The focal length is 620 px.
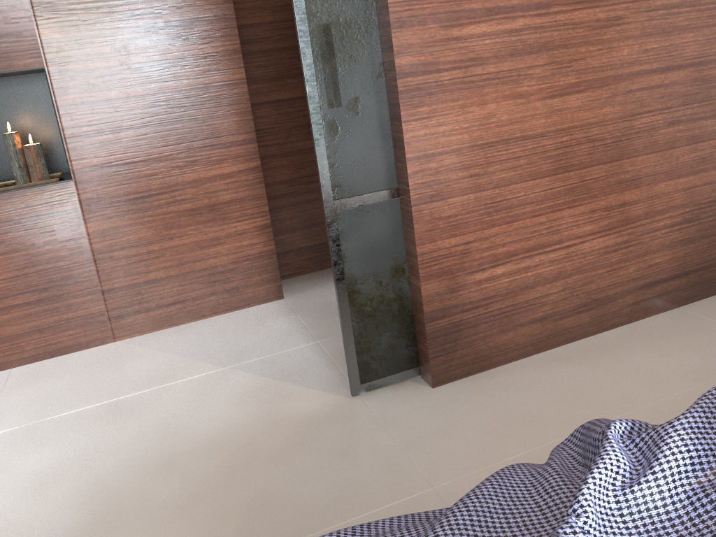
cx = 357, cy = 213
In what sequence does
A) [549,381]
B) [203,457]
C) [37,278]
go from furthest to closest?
[37,278], [549,381], [203,457]

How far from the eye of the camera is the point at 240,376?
96.7 inches

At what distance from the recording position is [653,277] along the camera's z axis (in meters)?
2.45

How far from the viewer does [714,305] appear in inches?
98.6

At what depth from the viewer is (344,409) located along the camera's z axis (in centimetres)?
212

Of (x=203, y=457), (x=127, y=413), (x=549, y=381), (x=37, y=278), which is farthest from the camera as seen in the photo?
(x=37, y=278)

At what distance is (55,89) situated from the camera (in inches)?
106

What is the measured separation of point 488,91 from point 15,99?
227cm

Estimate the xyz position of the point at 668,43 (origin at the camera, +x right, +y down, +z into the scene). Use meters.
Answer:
(1.14, -0.62, 2.27)

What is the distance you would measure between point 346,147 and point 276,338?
3.72 ft

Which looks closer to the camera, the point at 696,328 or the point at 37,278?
the point at 696,328

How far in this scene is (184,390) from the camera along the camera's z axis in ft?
7.90

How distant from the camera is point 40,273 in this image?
280 centimetres

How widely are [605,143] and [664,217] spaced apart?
0.44 meters

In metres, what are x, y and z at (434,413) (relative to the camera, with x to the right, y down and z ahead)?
(0.25, 0.66, 2.03)

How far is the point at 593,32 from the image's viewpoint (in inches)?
84.5

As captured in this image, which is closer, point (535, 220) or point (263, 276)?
point (535, 220)

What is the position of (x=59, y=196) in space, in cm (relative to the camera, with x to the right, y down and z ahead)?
(-134, -8, 277)

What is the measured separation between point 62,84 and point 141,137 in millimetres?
392

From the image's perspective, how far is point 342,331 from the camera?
6.95 feet

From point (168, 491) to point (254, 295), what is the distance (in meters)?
1.41

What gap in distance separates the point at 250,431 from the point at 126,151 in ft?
4.76
